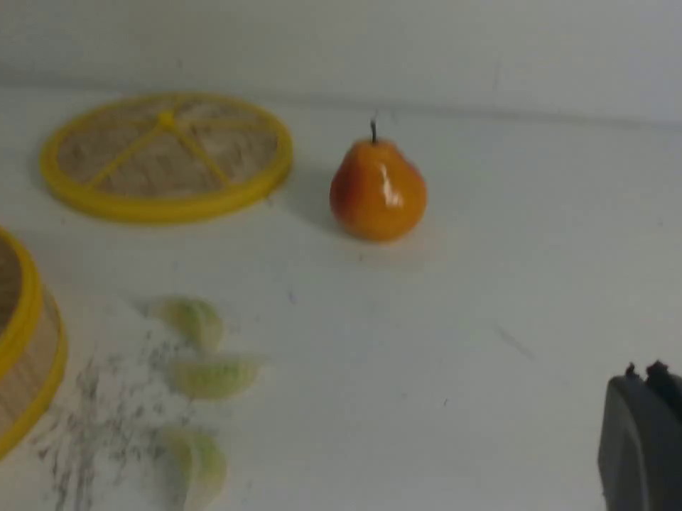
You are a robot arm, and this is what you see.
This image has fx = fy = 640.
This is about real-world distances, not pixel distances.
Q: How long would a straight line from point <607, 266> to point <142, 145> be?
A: 16.2 in or so.
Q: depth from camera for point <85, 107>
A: Its depth is about 27.6 in.
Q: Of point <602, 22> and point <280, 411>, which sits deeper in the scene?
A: It would be point <602, 22>.
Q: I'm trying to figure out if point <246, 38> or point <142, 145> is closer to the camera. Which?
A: It's point <142, 145>.
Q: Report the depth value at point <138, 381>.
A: About 16.9 in from the camera.
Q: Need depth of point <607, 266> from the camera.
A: Roughly 19.8 in from the viewpoint.
